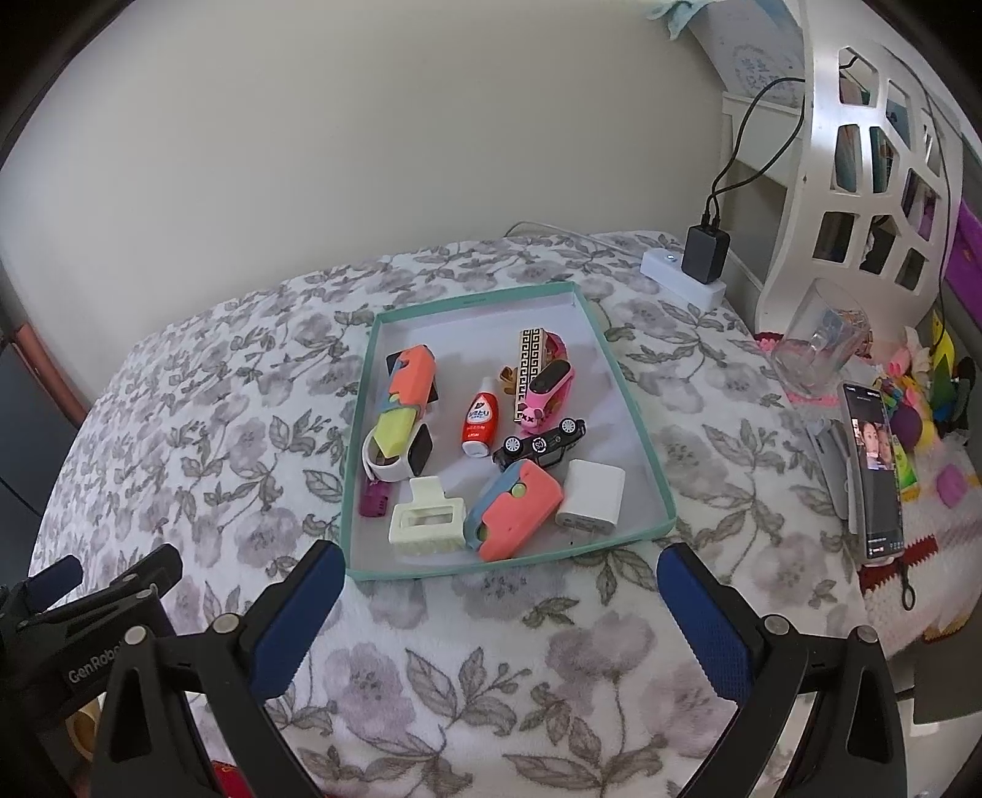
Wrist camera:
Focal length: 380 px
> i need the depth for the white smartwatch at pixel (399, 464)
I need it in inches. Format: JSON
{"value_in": 10.7}
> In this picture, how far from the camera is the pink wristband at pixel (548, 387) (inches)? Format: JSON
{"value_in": 10.8}
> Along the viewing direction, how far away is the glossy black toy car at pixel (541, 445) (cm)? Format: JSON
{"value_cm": 26.7}
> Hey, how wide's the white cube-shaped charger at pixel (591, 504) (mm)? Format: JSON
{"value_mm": 40}
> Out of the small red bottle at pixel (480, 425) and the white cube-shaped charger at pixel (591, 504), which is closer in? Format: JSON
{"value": "white cube-shaped charger"}
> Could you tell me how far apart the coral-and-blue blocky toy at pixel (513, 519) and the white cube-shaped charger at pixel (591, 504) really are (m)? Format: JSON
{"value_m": 0.052}
